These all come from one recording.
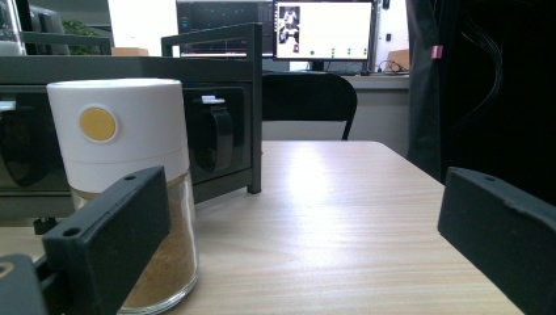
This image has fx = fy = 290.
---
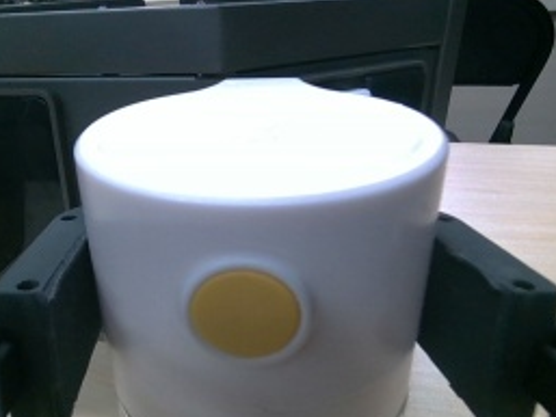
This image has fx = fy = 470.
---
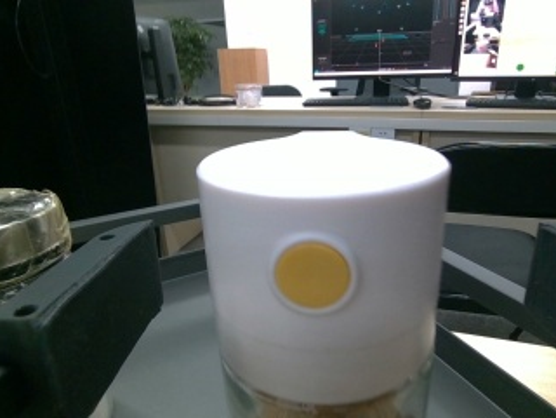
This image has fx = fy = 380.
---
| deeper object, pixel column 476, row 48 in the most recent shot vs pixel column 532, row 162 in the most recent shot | pixel column 476, row 48 in the most recent shot |
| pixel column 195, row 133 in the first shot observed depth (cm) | 20.2 |
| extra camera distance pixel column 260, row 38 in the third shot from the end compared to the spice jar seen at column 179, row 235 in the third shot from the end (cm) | 9.8 |
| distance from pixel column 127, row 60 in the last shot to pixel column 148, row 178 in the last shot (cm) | 42.3 |
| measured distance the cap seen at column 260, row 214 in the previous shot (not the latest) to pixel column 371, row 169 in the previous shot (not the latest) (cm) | 1.7 |
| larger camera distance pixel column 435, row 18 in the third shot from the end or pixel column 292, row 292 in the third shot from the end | pixel column 435, row 18 in the third shot from the end |
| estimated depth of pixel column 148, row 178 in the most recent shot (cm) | 148.9 |
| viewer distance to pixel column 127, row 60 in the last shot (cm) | 135.2 |
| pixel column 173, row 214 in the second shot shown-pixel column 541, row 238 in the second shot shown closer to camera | pixel column 173, row 214 in the second shot shown |
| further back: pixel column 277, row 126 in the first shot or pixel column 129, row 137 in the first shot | pixel column 277, row 126 in the first shot |
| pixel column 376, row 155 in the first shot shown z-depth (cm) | 39.7 |
